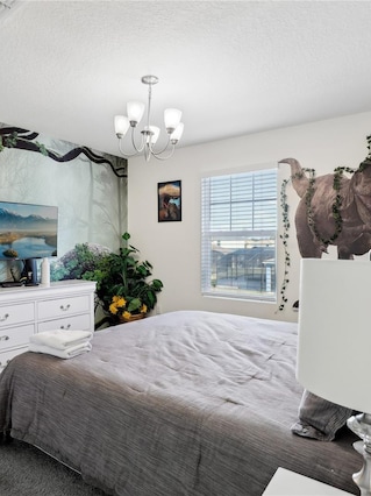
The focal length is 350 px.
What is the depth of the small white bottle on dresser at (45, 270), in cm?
370.9
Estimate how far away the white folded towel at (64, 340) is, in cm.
218.6
